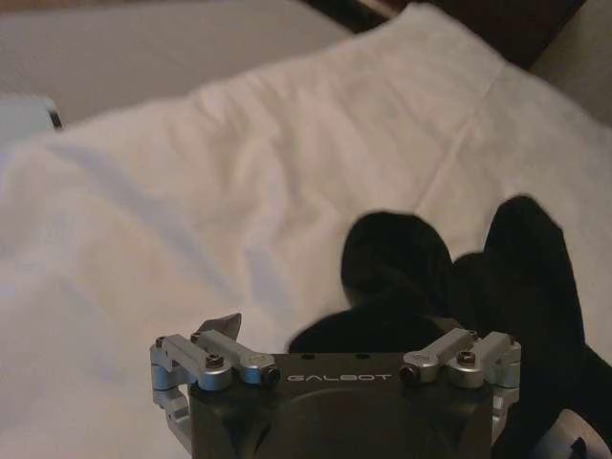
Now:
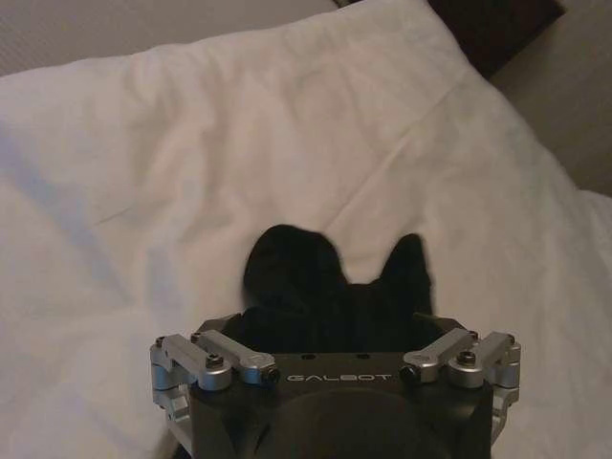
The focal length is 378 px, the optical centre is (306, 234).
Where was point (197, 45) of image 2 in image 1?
[250, 73]
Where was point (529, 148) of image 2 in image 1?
[591, 127]
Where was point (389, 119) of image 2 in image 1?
[443, 114]
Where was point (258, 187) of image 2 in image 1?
[336, 185]
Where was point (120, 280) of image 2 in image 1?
[225, 280]
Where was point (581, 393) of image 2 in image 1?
out of view
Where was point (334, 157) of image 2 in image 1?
[400, 151]
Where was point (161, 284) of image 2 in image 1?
[264, 280]
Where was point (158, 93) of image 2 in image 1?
[225, 113]
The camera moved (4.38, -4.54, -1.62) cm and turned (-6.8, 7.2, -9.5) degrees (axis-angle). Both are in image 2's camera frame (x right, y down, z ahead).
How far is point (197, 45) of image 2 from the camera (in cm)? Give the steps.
Same point in image 1: (250, 73)
Lens distortion: small
Without the rotation = (250, 73) rotated by (6.8, -7.2, 9.5) degrees = (229, 0)
Parallax in y = 0 − 45 = -45 px
Pixels from centre = 0 − 234 = -234 px
Depth = (focal length × move down − pixels from centre × move ahead) ÷ parallax = (378 × (-4.54) − (-234) × (-1.62)) ÷ (-45) = (-1716.12 − 379.08) ÷ (-45) = -2095.2 ÷ (-45) = 46.6 cm
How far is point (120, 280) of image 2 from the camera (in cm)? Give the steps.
Same point in image 1: (225, 280)
Lens distortion: small
Without the rotation = (225, 280) rotated by (6.8, -7.2, 9.5) degrees = (171, 217)
Parallax in y = 217 − 280 = -63 px
Pixels from centre = 217 − 234 = -17 px
Depth = (focal length × move down − pixels from centre × move ahead) ÷ parallax = (378 × (-4.54) − (-17) × (-1.62)) ÷ (-63) = (-1716.12 − 27.54) ÷ (-63) = -1743.66 ÷ (-63) = 27.7 cm
